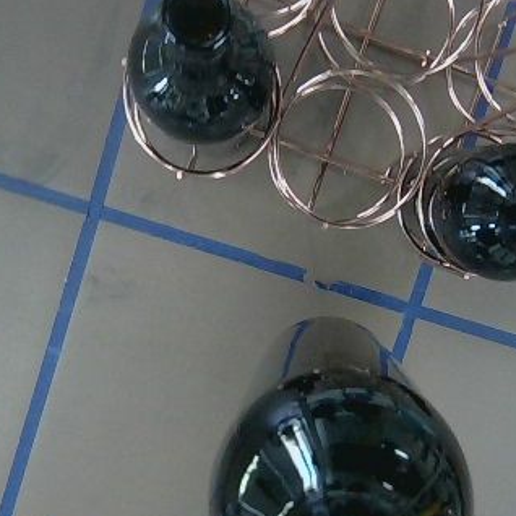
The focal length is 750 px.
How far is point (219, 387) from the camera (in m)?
0.545
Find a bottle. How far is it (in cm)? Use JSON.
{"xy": [190, 88], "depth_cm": 33.4}
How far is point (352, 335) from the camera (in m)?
0.323
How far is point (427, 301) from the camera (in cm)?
54.7
